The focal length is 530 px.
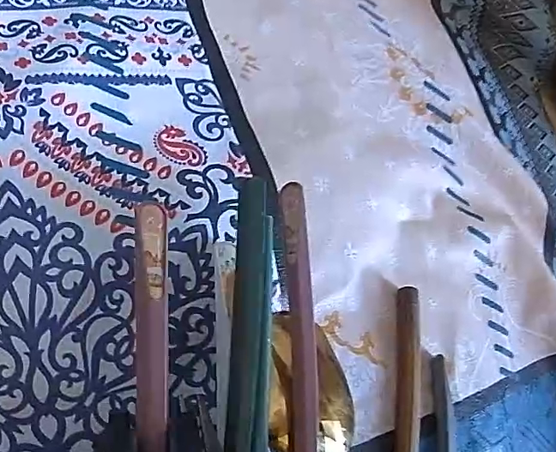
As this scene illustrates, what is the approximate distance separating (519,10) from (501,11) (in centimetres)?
1.3

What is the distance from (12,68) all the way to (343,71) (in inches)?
5.24

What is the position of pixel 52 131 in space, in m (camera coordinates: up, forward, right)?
(0.030, 0.146, -0.066)

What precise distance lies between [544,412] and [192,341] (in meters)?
0.18

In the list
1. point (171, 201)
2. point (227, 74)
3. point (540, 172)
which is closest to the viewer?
point (171, 201)

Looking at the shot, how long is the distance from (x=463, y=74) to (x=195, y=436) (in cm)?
25.4

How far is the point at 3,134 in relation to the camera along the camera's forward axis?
0.451 ft

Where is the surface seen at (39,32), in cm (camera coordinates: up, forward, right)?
(6.9, 15.9, -7.7)

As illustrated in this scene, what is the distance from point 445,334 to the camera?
19.5cm

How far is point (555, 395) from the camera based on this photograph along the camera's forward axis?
0.730ft

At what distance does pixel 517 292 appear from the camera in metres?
0.23

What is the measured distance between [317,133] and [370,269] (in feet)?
0.17

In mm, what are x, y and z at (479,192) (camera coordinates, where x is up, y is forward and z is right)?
(17, 231, 93)

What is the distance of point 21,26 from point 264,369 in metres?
0.14

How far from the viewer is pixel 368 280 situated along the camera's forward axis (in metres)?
0.18

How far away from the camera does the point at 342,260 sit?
0.18m

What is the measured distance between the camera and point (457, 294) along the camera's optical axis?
20.6cm

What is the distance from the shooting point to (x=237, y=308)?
129 mm

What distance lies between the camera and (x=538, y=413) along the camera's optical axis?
21.3 centimetres

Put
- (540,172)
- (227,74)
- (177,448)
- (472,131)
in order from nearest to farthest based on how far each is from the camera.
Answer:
(177,448)
(227,74)
(472,131)
(540,172)

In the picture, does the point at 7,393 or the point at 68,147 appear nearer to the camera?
the point at 7,393

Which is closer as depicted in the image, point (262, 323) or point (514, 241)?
point (262, 323)
